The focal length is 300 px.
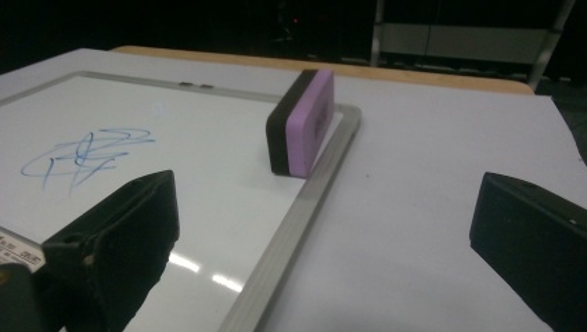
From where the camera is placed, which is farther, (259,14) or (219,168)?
(259,14)

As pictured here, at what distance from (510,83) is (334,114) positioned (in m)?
0.290

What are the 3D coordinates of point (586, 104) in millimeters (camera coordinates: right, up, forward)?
(1500, 314, 1533)

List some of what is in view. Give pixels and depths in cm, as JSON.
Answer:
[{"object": "purple block", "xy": [301, 123], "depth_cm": 21.1}]

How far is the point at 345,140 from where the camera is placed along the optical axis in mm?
273

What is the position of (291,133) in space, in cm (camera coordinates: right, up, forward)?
(-0.1, 2.3, 21.3)

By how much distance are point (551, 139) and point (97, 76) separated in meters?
0.564

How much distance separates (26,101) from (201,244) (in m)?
0.374

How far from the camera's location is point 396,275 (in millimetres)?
176

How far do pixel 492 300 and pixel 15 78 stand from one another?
690 millimetres

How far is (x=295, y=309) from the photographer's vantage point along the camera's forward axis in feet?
0.537

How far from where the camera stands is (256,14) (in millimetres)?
1575

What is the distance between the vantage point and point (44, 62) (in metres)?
0.554

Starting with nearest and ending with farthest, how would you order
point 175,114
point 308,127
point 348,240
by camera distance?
point 348,240
point 308,127
point 175,114

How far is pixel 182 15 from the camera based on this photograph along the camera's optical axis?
1523 millimetres

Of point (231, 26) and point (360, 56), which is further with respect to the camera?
point (360, 56)

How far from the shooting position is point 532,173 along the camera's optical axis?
240 mm

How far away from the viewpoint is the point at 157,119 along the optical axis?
1.067 feet
